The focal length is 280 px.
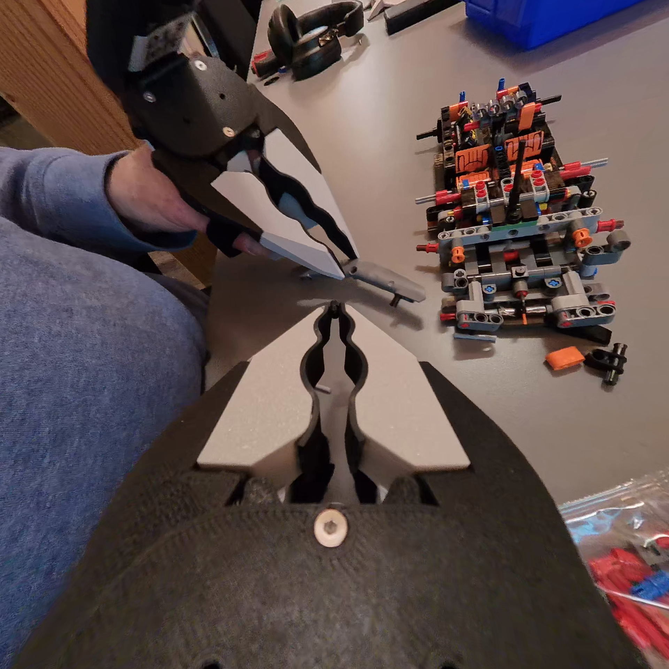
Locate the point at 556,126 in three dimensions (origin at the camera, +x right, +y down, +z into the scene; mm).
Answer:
(196, -184, 248)

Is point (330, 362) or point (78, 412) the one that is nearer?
point (78, 412)

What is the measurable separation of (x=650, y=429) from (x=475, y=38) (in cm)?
51.4

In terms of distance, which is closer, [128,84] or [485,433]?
[485,433]

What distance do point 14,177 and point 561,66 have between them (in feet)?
1.716

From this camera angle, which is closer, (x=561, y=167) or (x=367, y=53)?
(x=561, y=167)

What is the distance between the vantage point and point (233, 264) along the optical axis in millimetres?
298

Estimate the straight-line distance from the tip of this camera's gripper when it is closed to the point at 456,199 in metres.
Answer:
0.127

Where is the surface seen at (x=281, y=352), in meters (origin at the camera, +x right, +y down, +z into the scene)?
(-0.019, 0.006, 0.098)

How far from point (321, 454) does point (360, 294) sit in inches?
4.74

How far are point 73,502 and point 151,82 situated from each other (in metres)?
0.221

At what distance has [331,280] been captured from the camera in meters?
0.241

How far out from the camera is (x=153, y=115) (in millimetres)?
159

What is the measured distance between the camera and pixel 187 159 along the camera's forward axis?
16.7cm

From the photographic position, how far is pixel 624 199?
19.2 cm

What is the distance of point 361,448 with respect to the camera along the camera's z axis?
71 mm

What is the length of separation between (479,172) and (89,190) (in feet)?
1.017

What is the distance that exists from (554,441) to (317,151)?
0.388m

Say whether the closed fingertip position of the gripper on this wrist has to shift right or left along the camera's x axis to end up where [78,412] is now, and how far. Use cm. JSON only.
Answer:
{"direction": "left", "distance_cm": 12.4}

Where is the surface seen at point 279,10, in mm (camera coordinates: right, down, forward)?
(-96, -568, 492)

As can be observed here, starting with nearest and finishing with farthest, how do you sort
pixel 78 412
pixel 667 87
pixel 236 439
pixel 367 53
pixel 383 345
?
pixel 236 439, pixel 383 345, pixel 78 412, pixel 667 87, pixel 367 53

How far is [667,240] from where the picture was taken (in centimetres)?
17.0

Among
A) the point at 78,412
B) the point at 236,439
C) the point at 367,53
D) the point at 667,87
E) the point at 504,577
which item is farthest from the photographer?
the point at 367,53

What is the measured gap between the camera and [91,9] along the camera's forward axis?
132 millimetres

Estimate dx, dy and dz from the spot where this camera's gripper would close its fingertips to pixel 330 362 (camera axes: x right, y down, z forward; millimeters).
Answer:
(-4, 35, 49)

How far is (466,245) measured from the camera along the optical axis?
0.201 m

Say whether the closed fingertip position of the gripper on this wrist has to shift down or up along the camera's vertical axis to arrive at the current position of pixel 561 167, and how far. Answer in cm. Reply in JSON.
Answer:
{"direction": "up", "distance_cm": 9.8}
